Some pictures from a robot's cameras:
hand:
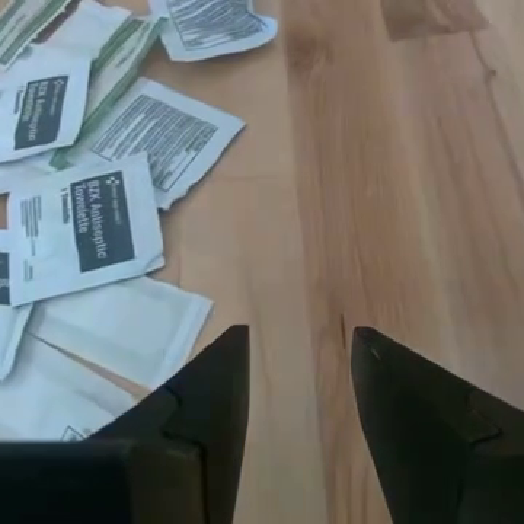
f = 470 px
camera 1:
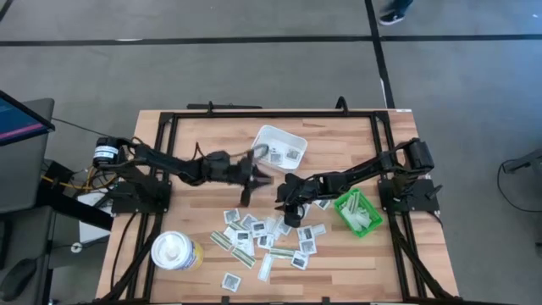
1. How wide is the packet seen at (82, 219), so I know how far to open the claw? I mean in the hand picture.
Approximately 6.0 cm
